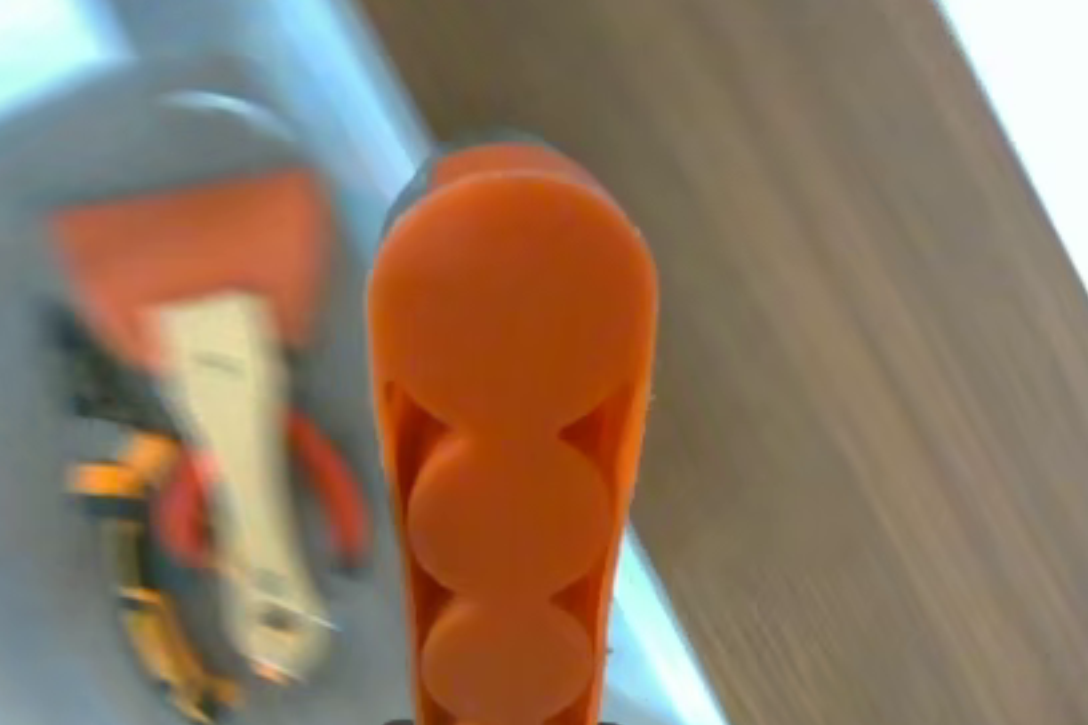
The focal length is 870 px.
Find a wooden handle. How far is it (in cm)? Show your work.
Location: (225, 387)
Edges: (203, 300), (298, 677)
Span in the image = sqrt((298 - 203)^2 + (677 - 300)^2) = 389 px
Physical span ≈ 14.5 cm
Depth = focal length * physical span / span in the image = 870 * 14.5 / 389 = 32.4 cm
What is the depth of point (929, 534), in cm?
38.9
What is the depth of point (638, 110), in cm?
36.9
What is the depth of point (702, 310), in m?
0.372
